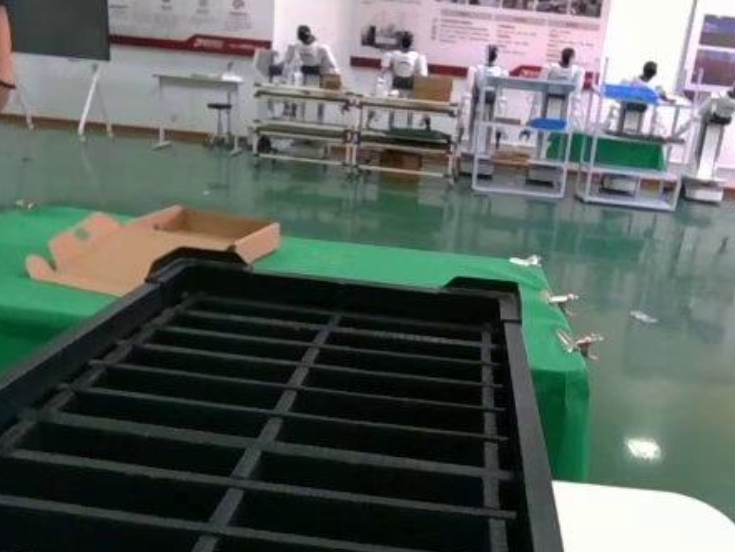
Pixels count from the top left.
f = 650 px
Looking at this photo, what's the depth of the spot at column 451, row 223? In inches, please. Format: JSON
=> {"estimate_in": 203.5}
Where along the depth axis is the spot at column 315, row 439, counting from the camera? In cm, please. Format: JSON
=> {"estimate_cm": 41.9}
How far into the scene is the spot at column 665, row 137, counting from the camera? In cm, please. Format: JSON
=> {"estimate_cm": 658.5}
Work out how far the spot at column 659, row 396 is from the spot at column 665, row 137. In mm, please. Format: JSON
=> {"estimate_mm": 4870}
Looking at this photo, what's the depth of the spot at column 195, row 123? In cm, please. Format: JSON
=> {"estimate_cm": 787.3}
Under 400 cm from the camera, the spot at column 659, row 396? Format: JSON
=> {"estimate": true}
